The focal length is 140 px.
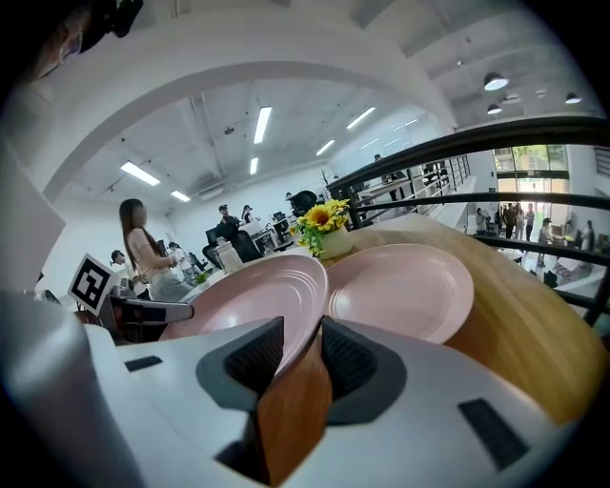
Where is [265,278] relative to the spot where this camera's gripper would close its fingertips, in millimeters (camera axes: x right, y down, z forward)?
(-53, -5, 107)

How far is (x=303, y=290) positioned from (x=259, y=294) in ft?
0.247

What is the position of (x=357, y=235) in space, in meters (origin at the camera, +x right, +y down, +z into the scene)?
(0.202, -0.045, 0.521)

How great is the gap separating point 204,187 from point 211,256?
15.621 feet

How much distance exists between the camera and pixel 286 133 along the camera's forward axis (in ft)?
12.565

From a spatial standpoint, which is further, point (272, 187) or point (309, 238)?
point (272, 187)

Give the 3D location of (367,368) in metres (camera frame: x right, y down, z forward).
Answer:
(0.031, 0.058, 0.054)

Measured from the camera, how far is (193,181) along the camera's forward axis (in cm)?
391.7

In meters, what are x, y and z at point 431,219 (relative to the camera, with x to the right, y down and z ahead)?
(0.430, -0.095, 0.389)

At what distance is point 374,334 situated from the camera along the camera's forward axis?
72 millimetres

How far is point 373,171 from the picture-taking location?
0.668m

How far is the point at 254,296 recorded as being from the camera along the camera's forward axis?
7.77 inches

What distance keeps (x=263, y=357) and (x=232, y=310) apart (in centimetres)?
14.7

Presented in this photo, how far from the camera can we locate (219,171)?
4.228 m

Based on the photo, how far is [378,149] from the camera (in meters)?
3.979

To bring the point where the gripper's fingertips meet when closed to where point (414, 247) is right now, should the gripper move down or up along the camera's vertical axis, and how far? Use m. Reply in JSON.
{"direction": "up", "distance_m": 0.054}

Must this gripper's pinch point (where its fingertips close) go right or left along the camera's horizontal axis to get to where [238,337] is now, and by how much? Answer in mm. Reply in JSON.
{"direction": "left", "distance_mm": 30}

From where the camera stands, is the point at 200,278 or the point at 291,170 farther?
the point at 291,170

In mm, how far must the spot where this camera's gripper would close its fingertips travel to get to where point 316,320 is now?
17

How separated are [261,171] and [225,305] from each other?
19.550 ft

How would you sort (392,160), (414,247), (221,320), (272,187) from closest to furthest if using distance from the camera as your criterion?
(221,320), (414,247), (392,160), (272,187)

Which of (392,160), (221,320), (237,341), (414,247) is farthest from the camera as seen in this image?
(392,160)

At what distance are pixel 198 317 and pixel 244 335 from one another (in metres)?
0.163

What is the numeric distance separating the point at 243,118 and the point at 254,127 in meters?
0.495

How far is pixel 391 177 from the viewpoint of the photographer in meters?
2.381

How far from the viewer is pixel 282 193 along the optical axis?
17.239 ft

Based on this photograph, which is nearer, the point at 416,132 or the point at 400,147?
the point at 416,132
